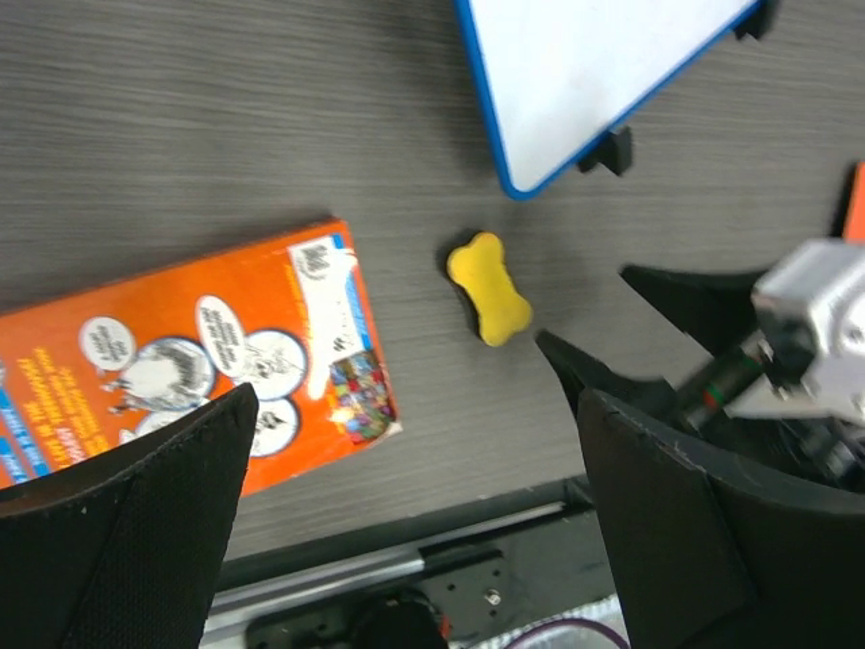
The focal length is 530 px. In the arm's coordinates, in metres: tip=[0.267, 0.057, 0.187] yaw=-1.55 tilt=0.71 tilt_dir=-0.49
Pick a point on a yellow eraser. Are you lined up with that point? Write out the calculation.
Yellow eraser: pixel (476, 264)
Going straight down, the gripper lands at: (316, 291)
Offset right in the image ≈ 0.101 m
Offset up in the image ≈ 0.007 m
Image right, in the arm's axes = (cos(yaw), sin(yaw)) = (cos(-1.55), sin(-1.55)) = (0.021, -1.000)
Image up, in the arm's axes = (-sin(yaw), cos(yaw)) = (1.000, 0.021)
Move = offset right · image right + offset up · image up = 0.101 · (0.021, -1.000) + 0.007 · (1.000, 0.021) = (0.009, -0.101) m
Target = tip + move = (0.267, 0.057) + (0.009, -0.101) = (0.276, -0.044) m
Length of the move = √(0.009² + (-0.101)²) = 0.101 m
Lined up (within 0.02 m)? 0.101 ≥ 0.02, so no
